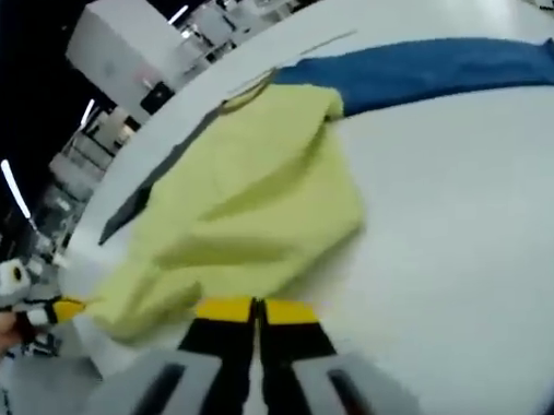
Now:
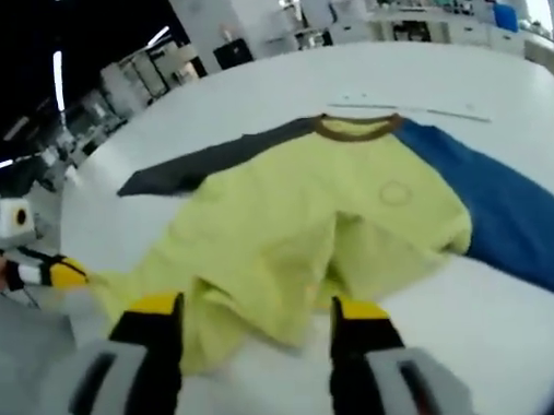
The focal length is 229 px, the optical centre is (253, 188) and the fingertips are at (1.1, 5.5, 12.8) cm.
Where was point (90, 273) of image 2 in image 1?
[85, 300]
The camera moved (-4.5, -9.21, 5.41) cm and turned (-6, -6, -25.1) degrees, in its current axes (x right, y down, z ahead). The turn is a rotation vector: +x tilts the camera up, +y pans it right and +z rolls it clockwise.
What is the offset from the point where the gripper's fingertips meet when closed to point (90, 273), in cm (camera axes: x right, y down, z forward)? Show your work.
Match in image 1: (85, 300)
Lens distortion: too large to triangulate
Depth ≈ 22.7 cm
Right of the camera ≈ -21.2 cm
Down from the camera ≈ 11.0 cm
Offset = (right, down, depth) - fingertips = (-21.2, 11.0, 22.7) - (1.1, 5.5, 12.8) = (-22.3, 5.5, 9.9) cm
Would the fingertips close on that exact spot? no
